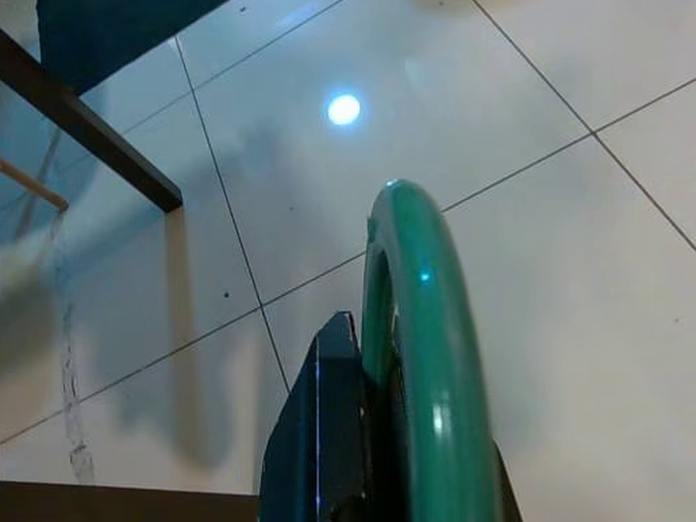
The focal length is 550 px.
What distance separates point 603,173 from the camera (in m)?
0.790

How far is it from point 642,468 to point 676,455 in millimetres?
38

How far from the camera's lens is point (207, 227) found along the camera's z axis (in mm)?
990

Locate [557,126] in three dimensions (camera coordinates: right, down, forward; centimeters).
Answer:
(31.4, -20.2, 84.1)

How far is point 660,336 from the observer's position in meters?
0.670

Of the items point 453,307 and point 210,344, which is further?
point 210,344

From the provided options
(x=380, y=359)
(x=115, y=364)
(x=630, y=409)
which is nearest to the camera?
(x=380, y=359)

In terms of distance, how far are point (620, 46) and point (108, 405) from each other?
0.997 meters

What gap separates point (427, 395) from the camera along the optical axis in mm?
59

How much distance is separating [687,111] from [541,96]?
0.195m

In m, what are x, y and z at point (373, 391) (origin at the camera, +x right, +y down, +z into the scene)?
(0.004, 0.019, 0.083)

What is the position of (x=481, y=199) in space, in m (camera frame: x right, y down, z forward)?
(0.199, -0.092, 0.830)

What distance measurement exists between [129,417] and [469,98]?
76.1 centimetres

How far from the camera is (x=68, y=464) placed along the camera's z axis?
0.884 metres

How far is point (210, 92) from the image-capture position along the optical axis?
44.70 inches

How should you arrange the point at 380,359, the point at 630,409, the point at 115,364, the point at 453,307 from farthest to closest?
the point at 115,364 → the point at 630,409 → the point at 380,359 → the point at 453,307

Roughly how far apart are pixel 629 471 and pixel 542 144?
460mm

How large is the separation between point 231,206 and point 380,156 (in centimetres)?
28.4

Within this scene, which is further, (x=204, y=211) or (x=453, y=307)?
(x=204, y=211)

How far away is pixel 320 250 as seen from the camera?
0.883 m

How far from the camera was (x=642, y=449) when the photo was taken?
62.5 centimetres

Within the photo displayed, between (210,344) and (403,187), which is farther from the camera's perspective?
(210,344)

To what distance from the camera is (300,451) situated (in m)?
0.071
